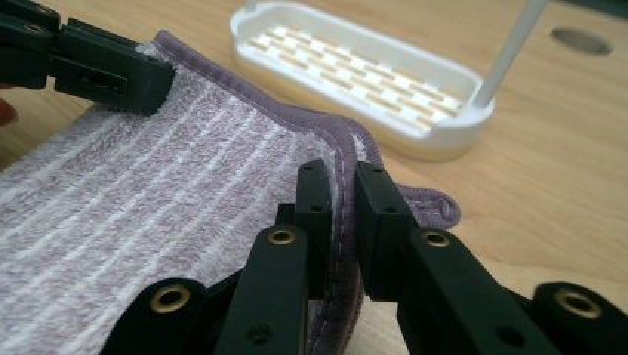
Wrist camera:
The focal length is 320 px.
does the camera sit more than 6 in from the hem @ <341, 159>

nope

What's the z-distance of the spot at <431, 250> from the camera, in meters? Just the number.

0.064

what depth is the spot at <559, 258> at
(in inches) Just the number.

5.6

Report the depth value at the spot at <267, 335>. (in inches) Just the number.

1.8

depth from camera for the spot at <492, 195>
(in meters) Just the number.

0.163

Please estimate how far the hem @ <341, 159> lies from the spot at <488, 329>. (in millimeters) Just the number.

63

